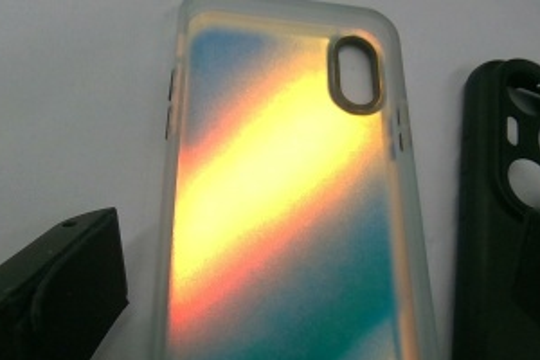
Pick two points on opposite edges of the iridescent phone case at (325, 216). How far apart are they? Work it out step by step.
Real span ≈ 8.0 cm
Endpoints: (161, 216), (420, 216)
Span in the image = 420 − 161 = 259 px
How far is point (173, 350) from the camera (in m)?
0.100
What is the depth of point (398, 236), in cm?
12.1
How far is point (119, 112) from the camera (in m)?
0.118
